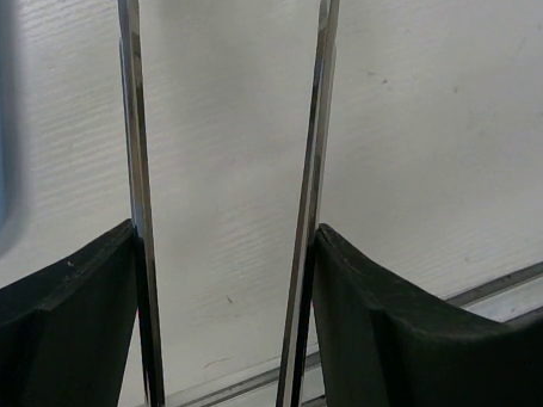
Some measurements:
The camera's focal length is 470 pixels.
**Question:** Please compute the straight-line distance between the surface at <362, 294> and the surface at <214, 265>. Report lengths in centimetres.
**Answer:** 15.1 centimetres

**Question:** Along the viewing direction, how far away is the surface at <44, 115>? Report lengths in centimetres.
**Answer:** 20.0 centimetres

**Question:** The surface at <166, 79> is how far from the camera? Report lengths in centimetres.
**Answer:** 20.4 centimetres

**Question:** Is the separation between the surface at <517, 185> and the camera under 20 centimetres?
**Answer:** no

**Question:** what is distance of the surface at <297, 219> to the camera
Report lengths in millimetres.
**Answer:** 232 millimetres

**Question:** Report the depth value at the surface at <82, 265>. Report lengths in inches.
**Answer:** 4.1 inches

